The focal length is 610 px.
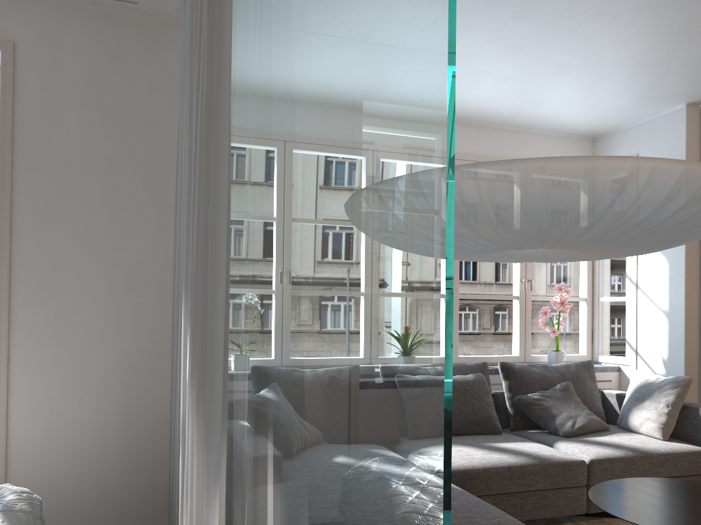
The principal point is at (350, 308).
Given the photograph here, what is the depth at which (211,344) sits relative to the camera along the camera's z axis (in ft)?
5.16

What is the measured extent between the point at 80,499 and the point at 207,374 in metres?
1.99

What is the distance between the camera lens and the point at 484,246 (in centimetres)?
209

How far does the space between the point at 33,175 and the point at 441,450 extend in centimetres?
308

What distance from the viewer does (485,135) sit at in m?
4.97

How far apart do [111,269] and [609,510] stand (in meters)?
2.57

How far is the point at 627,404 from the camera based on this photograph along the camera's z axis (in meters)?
4.16

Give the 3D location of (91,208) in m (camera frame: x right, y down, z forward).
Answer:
(-1.33, -0.51, 3.12)

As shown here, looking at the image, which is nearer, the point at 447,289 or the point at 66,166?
the point at 447,289

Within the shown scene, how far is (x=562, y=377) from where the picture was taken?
4.41 metres

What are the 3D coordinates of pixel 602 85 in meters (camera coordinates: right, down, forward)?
(1.71, -1.51, 4.12)

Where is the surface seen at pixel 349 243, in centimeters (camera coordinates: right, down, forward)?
(0, -9, 84)

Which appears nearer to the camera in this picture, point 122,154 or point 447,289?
point 447,289

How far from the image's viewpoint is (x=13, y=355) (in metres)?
3.00

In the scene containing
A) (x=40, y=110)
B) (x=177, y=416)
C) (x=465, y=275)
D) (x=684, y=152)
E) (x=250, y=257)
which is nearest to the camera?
(x=250, y=257)

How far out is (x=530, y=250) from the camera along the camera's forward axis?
2.47 metres

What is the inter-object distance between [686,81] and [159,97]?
3.38m

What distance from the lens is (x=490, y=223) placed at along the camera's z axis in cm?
187

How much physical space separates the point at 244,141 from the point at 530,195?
32.8 inches

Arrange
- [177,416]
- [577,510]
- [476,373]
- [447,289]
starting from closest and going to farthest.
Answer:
1. [447,289]
2. [177,416]
3. [577,510]
4. [476,373]

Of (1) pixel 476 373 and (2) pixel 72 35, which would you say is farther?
(1) pixel 476 373

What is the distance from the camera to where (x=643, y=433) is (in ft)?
13.0

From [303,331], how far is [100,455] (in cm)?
248
